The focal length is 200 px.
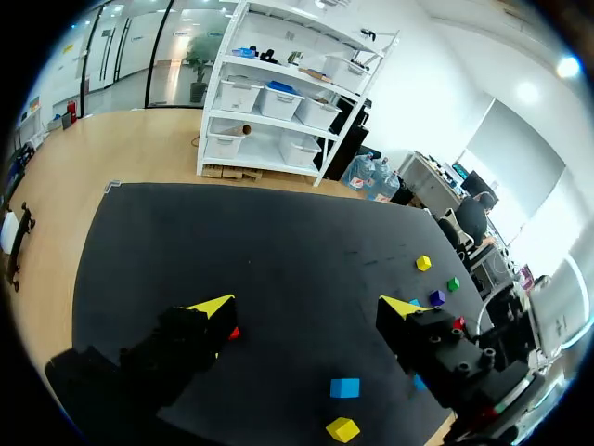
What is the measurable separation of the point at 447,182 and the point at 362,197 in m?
1.35

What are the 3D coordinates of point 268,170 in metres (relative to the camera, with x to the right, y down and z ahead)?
(-0.354, -0.539, 1.786)

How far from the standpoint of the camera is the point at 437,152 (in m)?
2.65

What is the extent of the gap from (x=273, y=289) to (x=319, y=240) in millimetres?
154

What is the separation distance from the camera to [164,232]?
26.5cm

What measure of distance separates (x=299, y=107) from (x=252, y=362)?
166.4cm

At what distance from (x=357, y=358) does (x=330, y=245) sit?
0.756 ft

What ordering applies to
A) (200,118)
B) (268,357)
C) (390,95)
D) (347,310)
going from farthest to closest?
(200,118)
(390,95)
(347,310)
(268,357)

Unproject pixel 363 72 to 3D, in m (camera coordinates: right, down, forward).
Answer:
(0.428, -1.149, 1.076)

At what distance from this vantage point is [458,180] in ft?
7.95

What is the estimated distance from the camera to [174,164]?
1.35 meters

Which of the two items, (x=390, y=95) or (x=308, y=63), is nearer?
(x=308, y=63)

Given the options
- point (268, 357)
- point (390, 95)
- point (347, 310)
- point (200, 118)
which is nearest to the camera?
point (268, 357)

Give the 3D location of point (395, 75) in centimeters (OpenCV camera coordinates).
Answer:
(109.4, -184.0, 165.4)

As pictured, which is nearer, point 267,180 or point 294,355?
point 294,355

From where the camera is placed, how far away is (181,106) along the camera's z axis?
6.852 feet

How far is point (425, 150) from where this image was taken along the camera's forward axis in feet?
8.49

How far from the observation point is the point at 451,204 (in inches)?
95.13

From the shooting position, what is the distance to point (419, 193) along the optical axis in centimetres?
301.8

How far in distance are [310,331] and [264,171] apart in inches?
65.97

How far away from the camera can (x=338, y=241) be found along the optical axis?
425mm

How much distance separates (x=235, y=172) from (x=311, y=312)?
4.834 ft

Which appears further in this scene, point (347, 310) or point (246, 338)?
point (347, 310)
